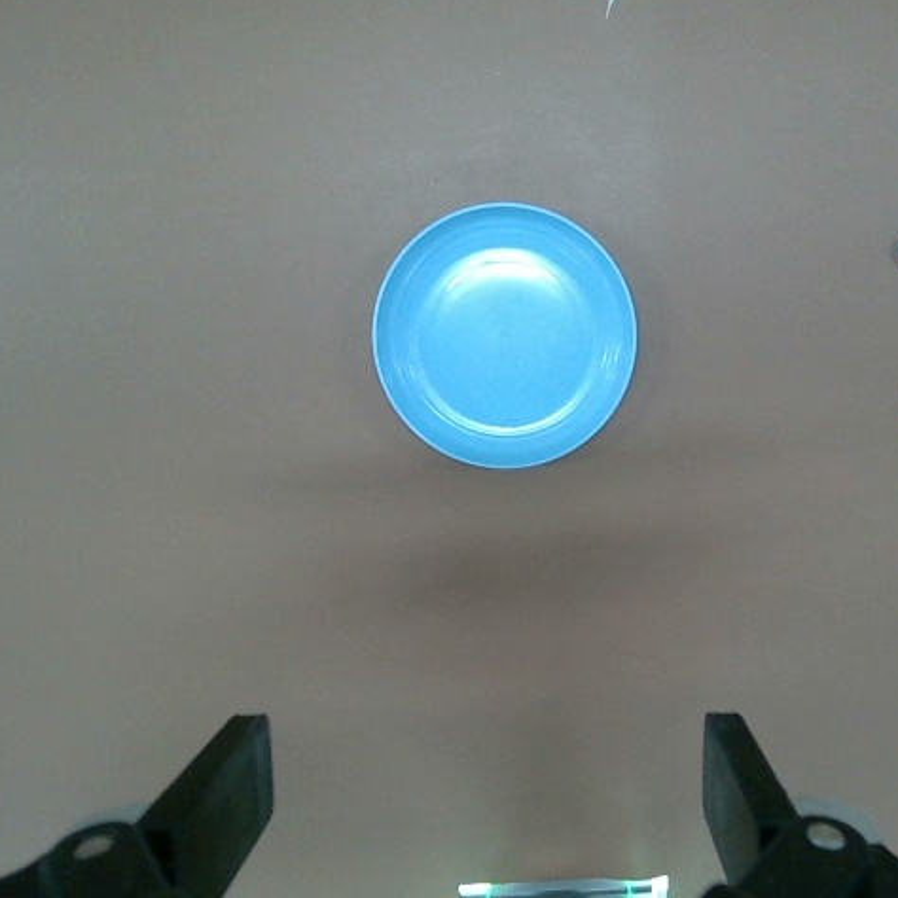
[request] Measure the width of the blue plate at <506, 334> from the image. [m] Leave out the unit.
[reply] 0.199
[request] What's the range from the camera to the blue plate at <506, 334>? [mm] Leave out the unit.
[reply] 566
